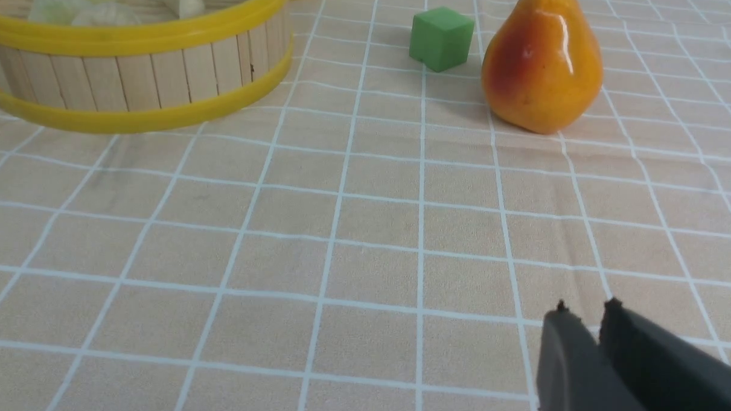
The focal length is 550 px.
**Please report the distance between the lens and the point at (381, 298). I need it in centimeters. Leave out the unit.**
26.9

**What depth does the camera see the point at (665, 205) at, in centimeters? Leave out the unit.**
33.7

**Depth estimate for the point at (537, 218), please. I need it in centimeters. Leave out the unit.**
32.0

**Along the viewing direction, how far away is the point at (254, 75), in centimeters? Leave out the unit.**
38.0

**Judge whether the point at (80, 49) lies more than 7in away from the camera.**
Yes

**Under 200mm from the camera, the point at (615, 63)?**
No

